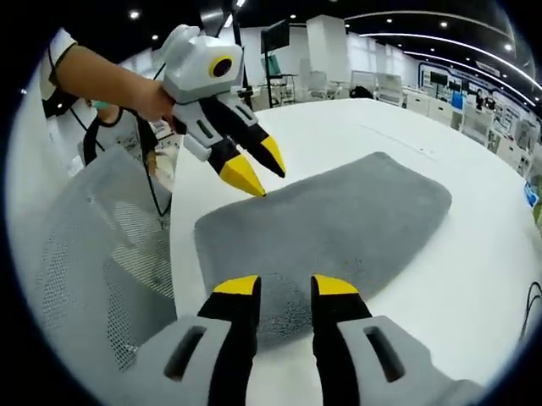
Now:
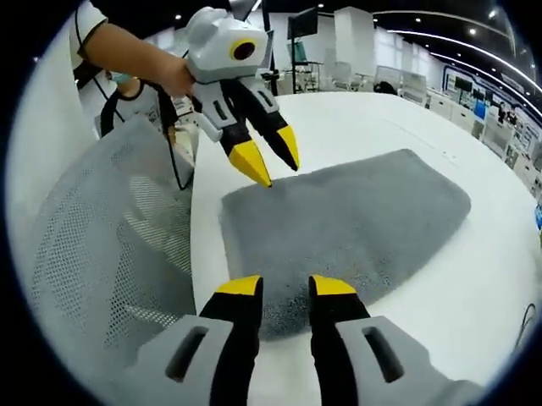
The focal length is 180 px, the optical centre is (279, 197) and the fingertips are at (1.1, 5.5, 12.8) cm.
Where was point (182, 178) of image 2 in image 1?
[161, 204]
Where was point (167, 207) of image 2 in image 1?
[147, 233]
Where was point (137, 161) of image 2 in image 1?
[120, 188]
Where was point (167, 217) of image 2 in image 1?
[148, 243]
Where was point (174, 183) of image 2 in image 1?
[153, 209]
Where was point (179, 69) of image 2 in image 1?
[154, 92]
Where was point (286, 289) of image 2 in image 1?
[280, 295]
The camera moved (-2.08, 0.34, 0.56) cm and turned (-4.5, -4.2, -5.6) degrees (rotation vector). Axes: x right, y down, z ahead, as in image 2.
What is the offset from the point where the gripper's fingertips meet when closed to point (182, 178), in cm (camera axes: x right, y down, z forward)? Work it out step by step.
In image 1: (161, 204)
Lens distortion: too large to triangulate
Depth by eye ~ 28.4 cm
Right of the camera ~ -17.2 cm
Down from the camera ~ -3.5 cm
Offset = (right, down, depth) - fingertips = (-17.2, -3.5, 28.4) - (1.1, 5.5, 12.8) = (-18.3, -9.0, 15.6) cm
Between the fingers? no
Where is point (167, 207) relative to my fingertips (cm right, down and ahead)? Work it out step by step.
In image 1: (147, 233)
Lens distortion: too large to triangulate
Depth by eye ~ 21.4 cm
Right of the camera ~ -15.6 cm
Down from the camera ~ 1.3 cm
Offset = (right, down, depth) - fingertips = (-15.6, 1.3, 21.4) - (1.1, 5.5, 12.8) = (-16.7, -4.2, 8.6) cm
Between the fingers? no
